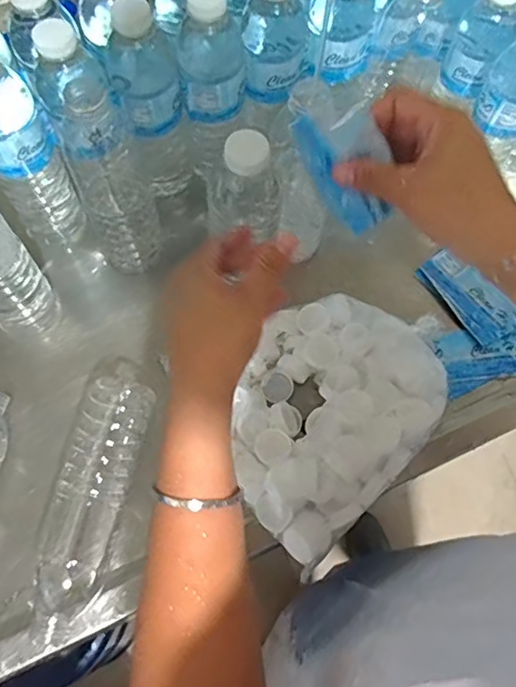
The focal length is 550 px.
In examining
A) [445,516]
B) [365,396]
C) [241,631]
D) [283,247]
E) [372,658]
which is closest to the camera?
[372,658]

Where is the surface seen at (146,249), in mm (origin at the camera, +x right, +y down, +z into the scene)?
(-119, -101, 588)

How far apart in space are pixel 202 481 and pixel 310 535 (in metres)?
0.182

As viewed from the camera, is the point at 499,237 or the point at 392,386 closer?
the point at 499,237

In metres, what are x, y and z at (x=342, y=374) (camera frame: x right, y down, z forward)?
(0.077, 0.028, 0.499)

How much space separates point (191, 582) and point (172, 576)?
1.2cm

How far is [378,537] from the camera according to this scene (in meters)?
1.254

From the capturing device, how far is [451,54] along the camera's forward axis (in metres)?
0.575

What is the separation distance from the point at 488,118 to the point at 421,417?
0.316 metres

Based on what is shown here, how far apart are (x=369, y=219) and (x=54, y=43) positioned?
279 mm

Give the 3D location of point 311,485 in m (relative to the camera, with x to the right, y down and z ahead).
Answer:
(0.044, 0.117, 0.451)

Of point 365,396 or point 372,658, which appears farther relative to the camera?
point 365,396

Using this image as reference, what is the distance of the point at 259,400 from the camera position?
49.4 centimetres

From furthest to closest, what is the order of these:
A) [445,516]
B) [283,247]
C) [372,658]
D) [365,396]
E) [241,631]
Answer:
[445,516] > [365,396] > [283,247] > [241,631] > [372,658]

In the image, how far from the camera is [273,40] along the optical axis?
48.8 centimetres

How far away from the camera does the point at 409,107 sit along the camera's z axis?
328 millimetres

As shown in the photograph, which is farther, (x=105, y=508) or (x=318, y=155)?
(x=105, y=508)

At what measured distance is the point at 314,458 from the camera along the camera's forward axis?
1.502ft

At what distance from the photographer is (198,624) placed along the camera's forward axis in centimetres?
29.5

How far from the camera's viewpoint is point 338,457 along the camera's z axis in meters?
0.446

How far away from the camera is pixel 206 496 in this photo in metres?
0.306

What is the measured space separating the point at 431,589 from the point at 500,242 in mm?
207

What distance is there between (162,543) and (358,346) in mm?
269
